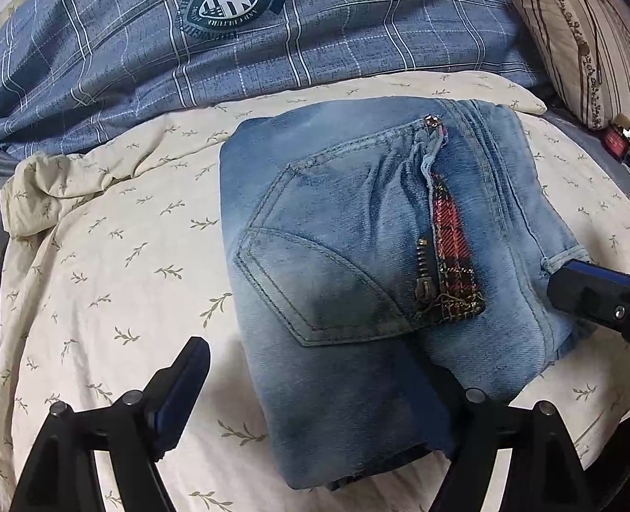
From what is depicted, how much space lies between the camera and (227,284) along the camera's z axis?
0.167 m

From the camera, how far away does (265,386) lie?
0.107 metres

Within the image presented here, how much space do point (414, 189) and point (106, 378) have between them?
0.727 ft

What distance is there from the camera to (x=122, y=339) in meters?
0.153

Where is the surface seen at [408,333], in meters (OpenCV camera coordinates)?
(0.038, 0.031, 0.104)

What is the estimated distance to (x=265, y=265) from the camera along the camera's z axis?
13.2 cm

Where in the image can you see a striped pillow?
(583, 34)

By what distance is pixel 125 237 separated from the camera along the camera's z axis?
0.215m

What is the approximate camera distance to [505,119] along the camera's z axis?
15.8 cm

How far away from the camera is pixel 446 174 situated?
129 millimetres

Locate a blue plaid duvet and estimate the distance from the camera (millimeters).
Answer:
(254, 34), 276 millimeters

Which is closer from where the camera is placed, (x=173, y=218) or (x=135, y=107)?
(x=173, y=218)

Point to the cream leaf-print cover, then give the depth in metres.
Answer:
(108, 272), 0.192 metres

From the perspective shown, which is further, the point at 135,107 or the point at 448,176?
the point at 135,107

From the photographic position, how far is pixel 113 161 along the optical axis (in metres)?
0.288

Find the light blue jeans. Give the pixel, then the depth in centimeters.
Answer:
(345,272), 12.0 centimeters

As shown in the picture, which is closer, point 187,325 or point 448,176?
point 448,176

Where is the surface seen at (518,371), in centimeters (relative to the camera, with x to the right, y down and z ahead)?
(8.1, 4.4, 8.2)

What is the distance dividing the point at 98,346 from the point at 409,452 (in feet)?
0.675

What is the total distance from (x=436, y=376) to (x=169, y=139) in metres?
0.374

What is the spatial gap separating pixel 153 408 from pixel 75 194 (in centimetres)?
34.7
